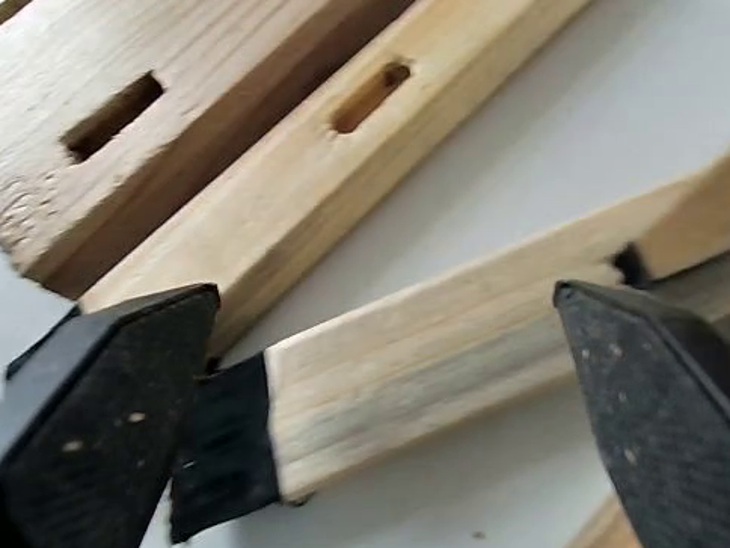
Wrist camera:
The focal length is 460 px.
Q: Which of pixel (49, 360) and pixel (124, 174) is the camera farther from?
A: pixel (124, 174)
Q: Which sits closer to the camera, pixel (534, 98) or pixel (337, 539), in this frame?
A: pixel (337, 539)
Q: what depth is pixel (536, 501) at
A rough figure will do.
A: 11 cm
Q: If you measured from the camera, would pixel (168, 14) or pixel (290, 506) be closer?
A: pixel (290, 506)
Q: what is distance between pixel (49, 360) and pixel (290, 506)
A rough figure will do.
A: 7 cm
